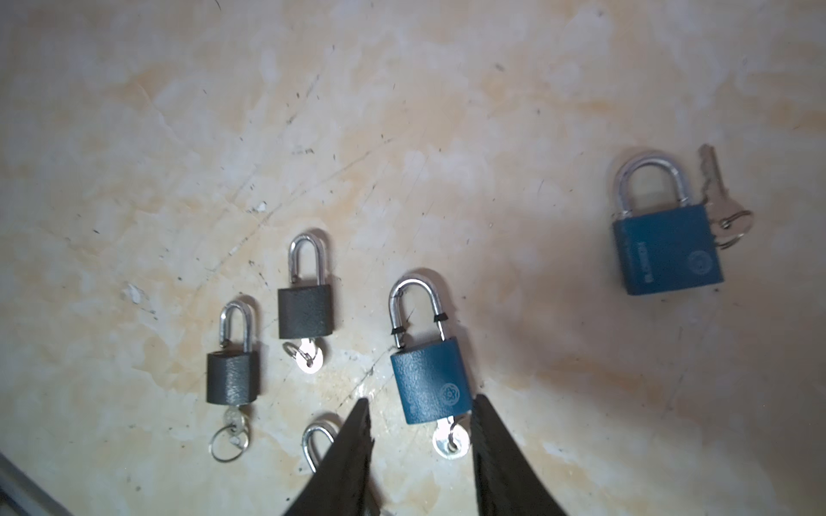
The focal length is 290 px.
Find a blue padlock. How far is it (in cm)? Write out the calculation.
Pixel: (428, 368)
Endpoints: (392, 354), (456, 339)
Apparent span = sqrt((456 - 392)**2 + (354 - 339)**2) = 66 px
Actual span ~ 3.5 cm
Distance = focal length * actual span / apparent span = 290 * 3.5 / 66 = 15.4 cm
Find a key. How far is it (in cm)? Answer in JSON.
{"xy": [729, 217], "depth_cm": 13.6}
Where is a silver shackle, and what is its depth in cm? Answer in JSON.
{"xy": [652, 158], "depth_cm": 14.4}
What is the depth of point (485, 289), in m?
0.161
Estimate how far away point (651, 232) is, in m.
0.134
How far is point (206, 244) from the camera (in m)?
0.201
